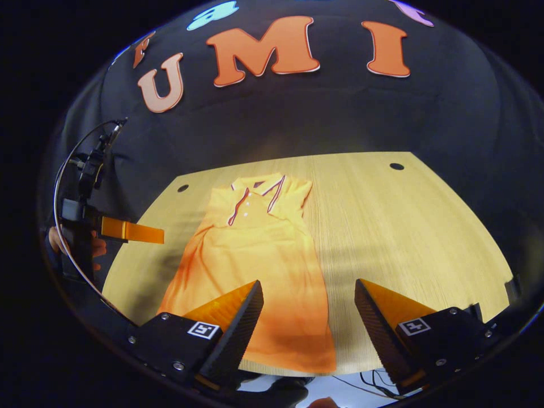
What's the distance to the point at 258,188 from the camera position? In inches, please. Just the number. 20.4
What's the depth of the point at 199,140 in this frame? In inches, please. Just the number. 26.7
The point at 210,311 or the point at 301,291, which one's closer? point at 210,311
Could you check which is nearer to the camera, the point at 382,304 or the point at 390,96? point at 382,304
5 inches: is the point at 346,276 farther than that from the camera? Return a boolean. true
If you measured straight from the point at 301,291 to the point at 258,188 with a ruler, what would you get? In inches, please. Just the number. 13.6
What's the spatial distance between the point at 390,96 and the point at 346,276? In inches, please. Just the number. 25.3
